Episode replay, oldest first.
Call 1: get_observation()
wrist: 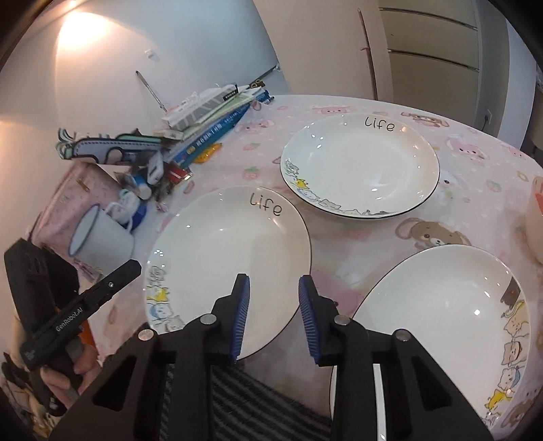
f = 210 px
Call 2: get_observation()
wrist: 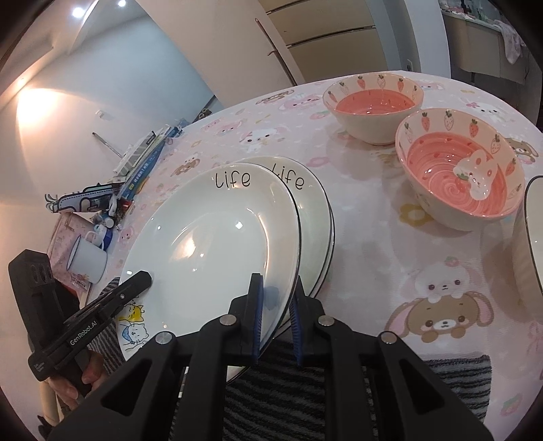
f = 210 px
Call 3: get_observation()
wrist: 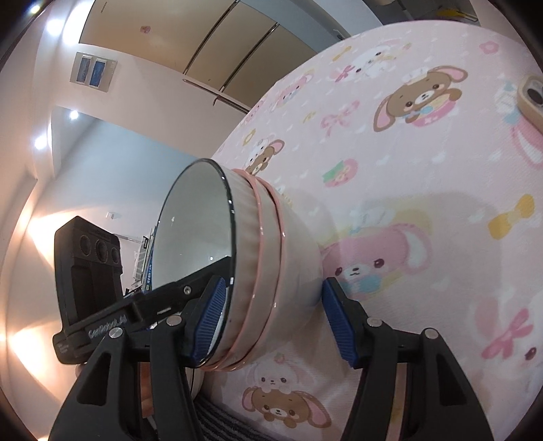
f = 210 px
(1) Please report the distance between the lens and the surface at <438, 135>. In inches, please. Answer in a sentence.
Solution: The surface at <438, 135> sits about 3 inches away.
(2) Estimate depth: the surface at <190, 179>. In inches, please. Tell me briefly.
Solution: 5 inches.
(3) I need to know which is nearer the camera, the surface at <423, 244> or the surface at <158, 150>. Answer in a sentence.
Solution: I'd say the surface at <423, 244>.
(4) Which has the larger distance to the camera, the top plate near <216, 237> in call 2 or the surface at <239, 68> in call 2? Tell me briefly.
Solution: Farther: the surface at <239, 68> in call 2
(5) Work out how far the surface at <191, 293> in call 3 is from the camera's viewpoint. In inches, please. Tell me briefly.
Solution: Close to 5 inches.
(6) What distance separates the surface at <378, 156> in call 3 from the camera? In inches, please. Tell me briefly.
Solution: Estimated at 5 inches.
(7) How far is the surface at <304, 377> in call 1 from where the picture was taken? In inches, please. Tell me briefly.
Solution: Estimated at 6 inches.
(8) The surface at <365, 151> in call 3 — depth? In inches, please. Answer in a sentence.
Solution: Its depth is about 5 inches.
